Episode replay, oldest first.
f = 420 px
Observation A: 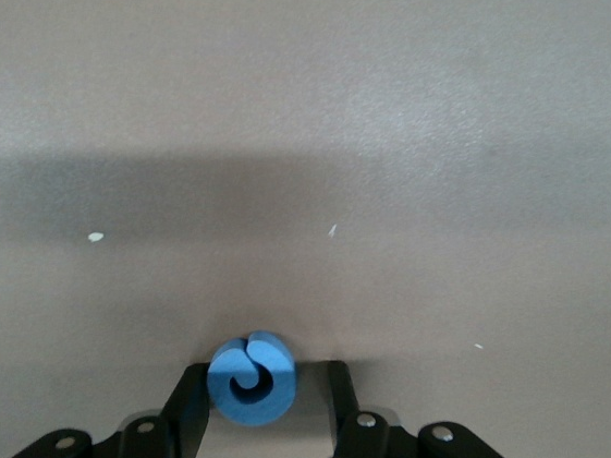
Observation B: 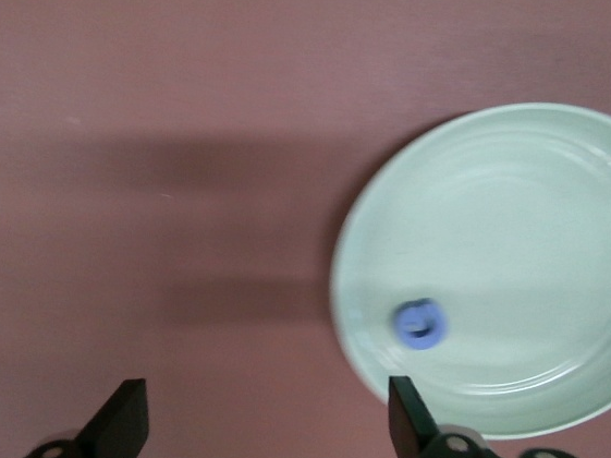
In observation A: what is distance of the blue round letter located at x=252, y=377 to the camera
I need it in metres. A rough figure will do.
0.14 metres, roughly.

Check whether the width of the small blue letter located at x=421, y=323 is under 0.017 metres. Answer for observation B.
No.

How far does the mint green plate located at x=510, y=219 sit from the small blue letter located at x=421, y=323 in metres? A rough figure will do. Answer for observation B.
approx 0.08 metres

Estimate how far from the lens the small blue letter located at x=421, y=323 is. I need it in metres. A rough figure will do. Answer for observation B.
0.26 metres from the camera.

